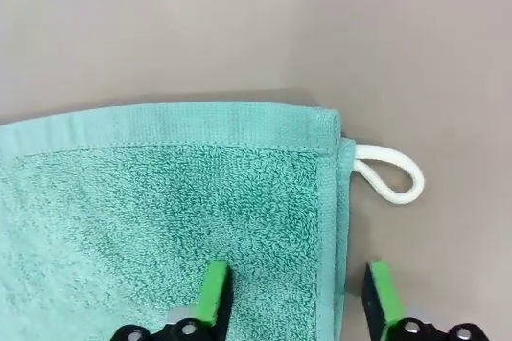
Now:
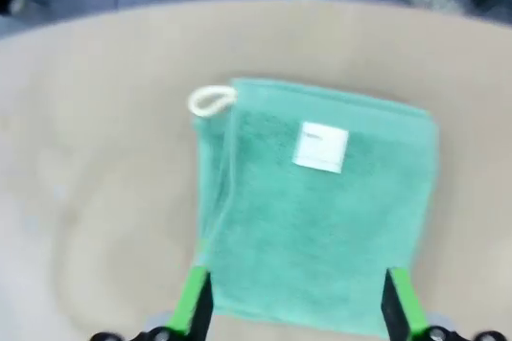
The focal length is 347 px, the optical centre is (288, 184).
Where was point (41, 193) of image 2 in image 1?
out of view
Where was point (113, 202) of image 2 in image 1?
out of view
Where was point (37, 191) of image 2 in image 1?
out of view
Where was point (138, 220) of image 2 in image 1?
out of view
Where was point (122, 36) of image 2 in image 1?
out of view
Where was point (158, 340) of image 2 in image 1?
on the gripper
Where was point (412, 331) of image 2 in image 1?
on the gripper
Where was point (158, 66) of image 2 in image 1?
out of view
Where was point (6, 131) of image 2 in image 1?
out of view
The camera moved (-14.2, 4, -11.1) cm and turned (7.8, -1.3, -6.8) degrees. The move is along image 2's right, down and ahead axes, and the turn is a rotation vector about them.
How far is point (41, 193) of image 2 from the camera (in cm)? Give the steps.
In image 1: out of view, so can't triangulate
Estimated depth ≈ 30.4 cm
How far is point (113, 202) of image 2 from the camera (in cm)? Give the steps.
In image 1: out of view, so can't triangulate
Estimated depth ≈ 29.3 cm
